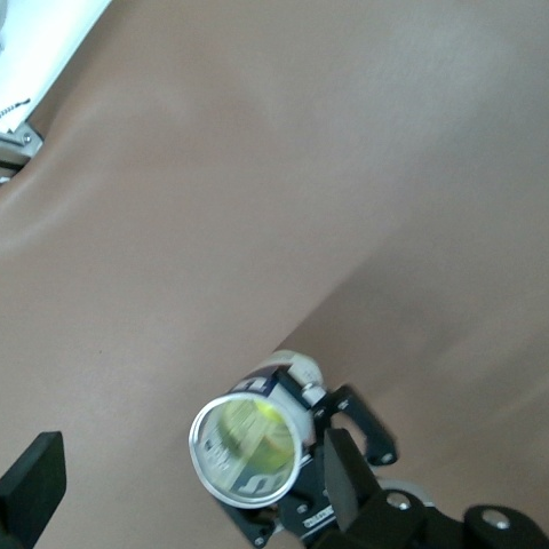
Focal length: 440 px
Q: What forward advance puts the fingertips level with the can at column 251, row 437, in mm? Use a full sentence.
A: Only counting the approach direction, the can at column 251, row 437 is forward of the fingertip plane by 158 millimetres.
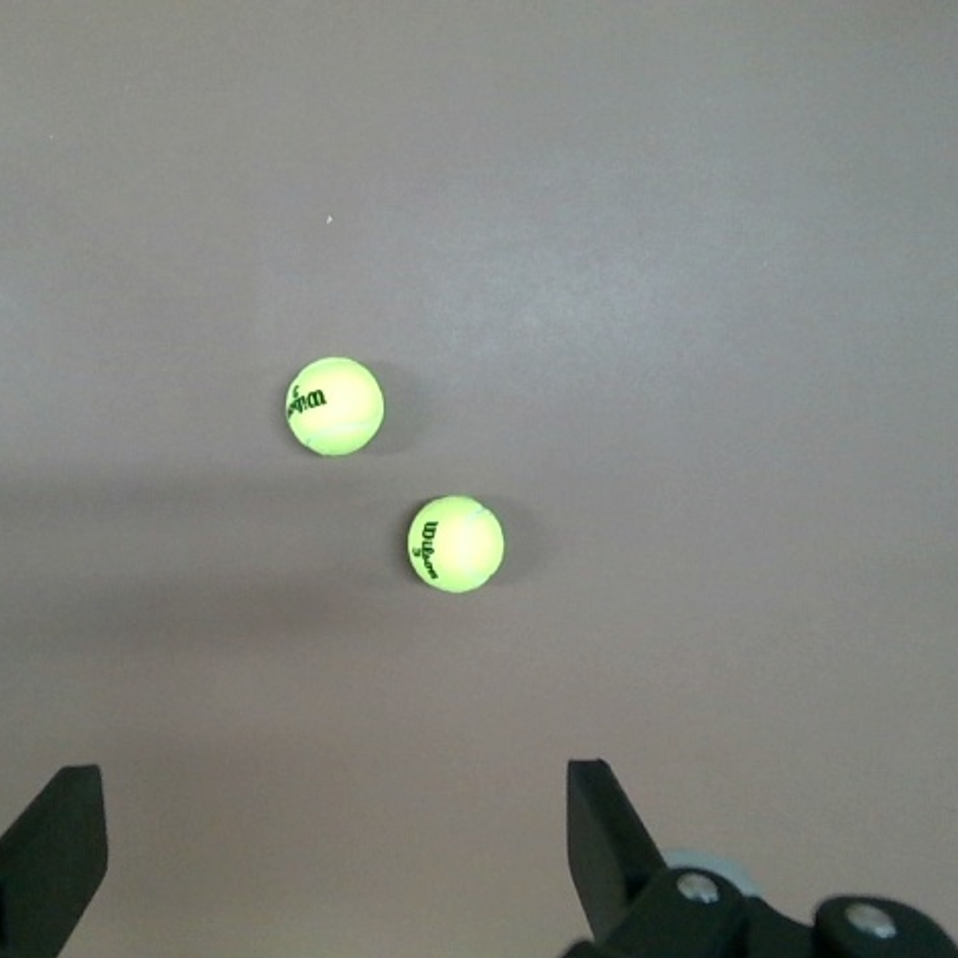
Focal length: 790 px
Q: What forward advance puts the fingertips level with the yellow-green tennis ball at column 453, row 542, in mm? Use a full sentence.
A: Only counting the approach direction, the yellow-green tennis ball at column 453, row 542 is forward of the fingertip plane by 373 millimetres.
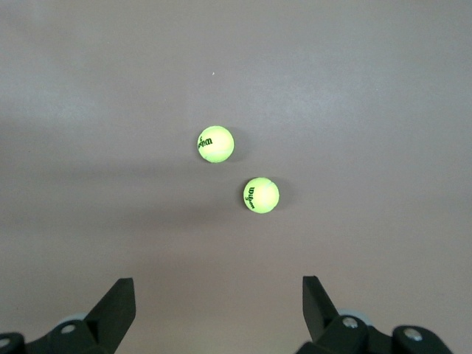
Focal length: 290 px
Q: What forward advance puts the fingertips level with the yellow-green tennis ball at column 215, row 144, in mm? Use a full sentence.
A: Only counting the approach direction, the yellow-green tennis ball at column 215, row 144 is forward of the fingertip plane by 355 millimetres.
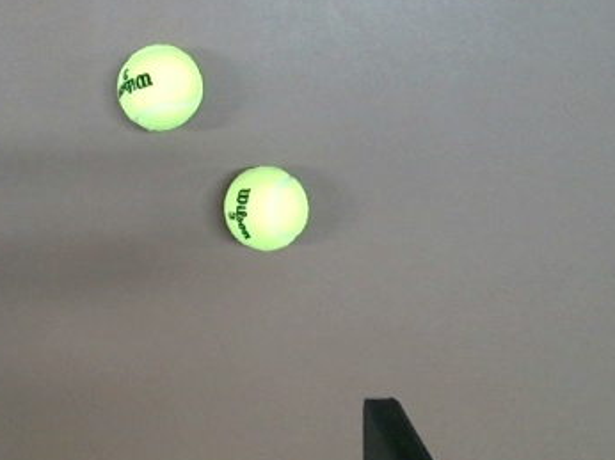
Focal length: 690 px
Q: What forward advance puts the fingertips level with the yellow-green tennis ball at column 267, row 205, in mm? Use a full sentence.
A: Only counting the approach direction, the yellow-green tennis ball at column 267, row 205 is forward of the fingertip plane by 372 millimetres.
